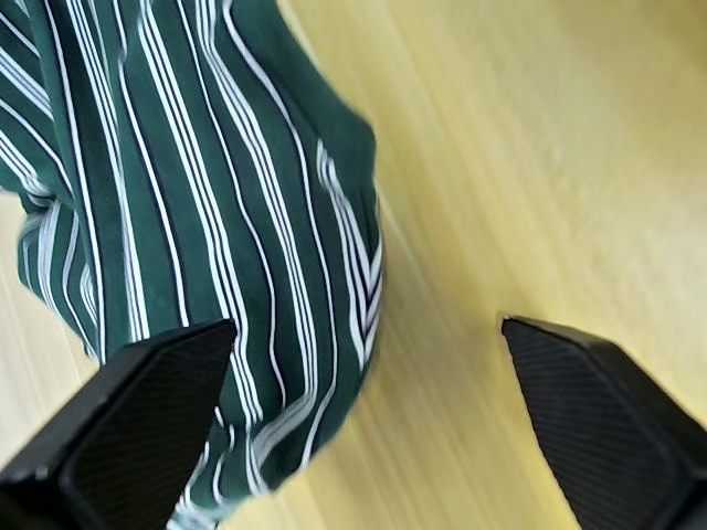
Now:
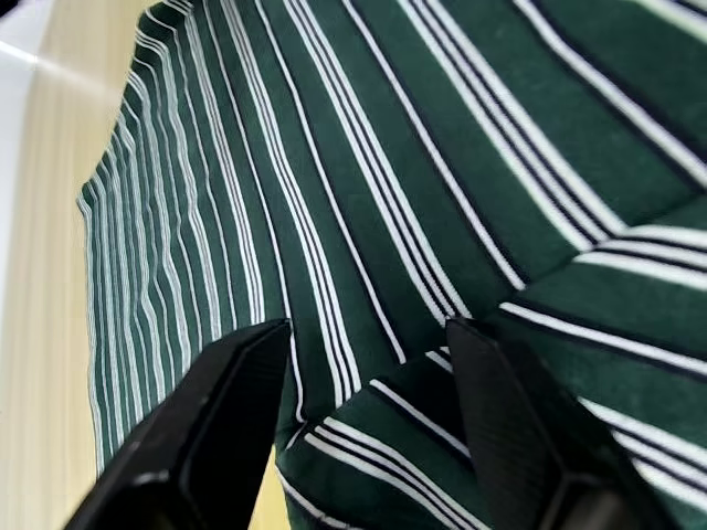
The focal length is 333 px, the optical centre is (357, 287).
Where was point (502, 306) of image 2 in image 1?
moved
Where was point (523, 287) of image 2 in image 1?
moved
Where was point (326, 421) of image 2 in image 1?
moved
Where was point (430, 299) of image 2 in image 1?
moved
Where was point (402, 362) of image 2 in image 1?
moved
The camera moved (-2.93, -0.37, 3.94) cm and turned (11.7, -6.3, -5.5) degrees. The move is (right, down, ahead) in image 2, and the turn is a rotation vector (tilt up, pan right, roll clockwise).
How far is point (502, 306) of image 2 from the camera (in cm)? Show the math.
Match in image 1: it moved, so can't triangulate
Depth ≈ 9.5 cm
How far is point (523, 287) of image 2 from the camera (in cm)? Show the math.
Match in image 1: it moved, so can't triangulate
Depth ≈ 9.4 cm
